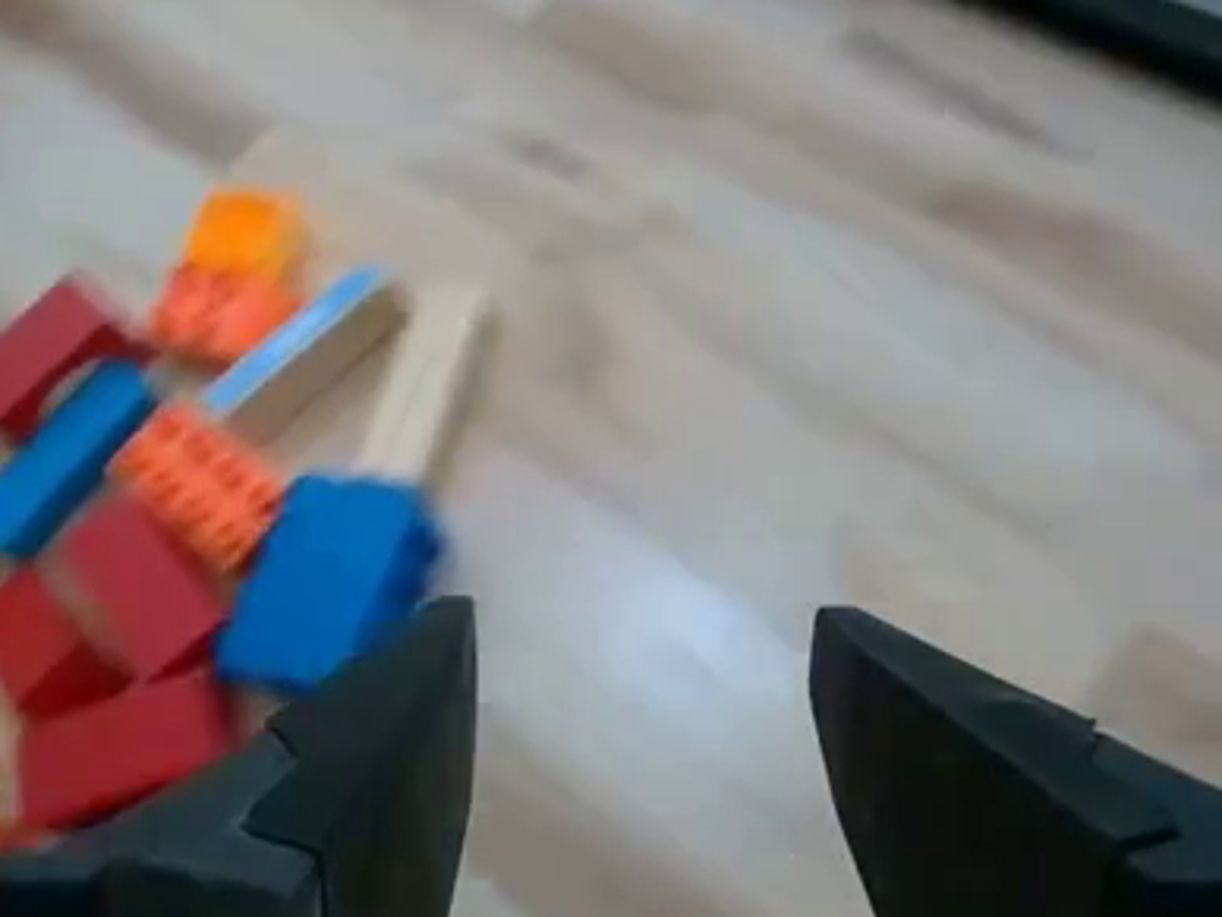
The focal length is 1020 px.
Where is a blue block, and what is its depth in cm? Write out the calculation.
Position in the image: (14, 515)
Opposite edges: (36, 434), (94, 486)
Span in pixels = √((94 − 36)² + (486 − 434)²) = 78 px
Physical span ≈ 2.8 cm
Distance = focal length × physical span / span in pixels = 1020 × 2.8 / 78 = 36.6 cm
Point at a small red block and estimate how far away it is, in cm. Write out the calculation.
Position in the image: (55, 672)
Opposite edges: (5, 683), (74, 624)
Span in pixels = √((74 − 5)² + (683 − 624)²) = 91 px
Physical span ≈ 2.8 cm
Distance = focal length × physical span / span in pixels = 1020 × 2.8 / 91 = 31.4 cm
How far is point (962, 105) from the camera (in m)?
0.374
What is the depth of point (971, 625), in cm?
29.8
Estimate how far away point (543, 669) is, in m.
0.313
